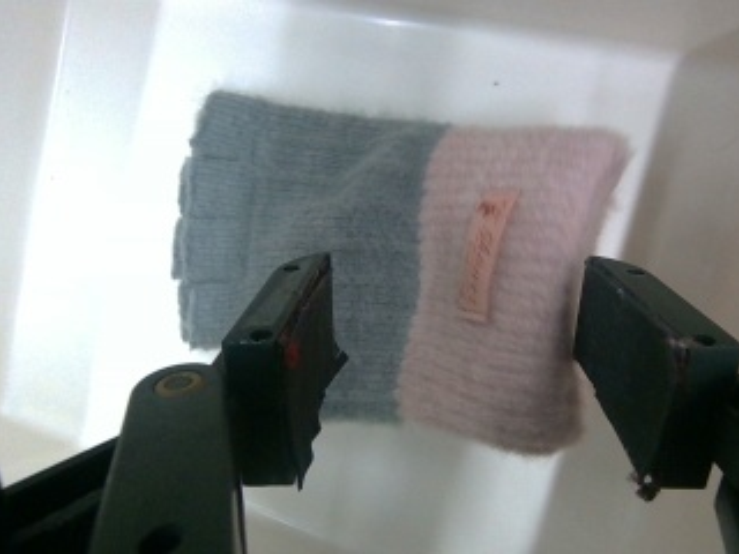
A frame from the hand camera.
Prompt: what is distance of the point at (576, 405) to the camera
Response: Estimated at 12.3 cm.

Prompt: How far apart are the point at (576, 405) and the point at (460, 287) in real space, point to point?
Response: ~4.3 cm

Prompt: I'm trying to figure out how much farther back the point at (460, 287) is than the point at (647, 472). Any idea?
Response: I'd say 6.3 cm.

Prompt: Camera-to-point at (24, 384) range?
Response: I'd estimate 23.8 cm.

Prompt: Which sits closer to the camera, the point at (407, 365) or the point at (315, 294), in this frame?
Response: The point at (315, 294) is the nearer one.

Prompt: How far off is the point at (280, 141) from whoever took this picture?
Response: 19.4 cm or so.

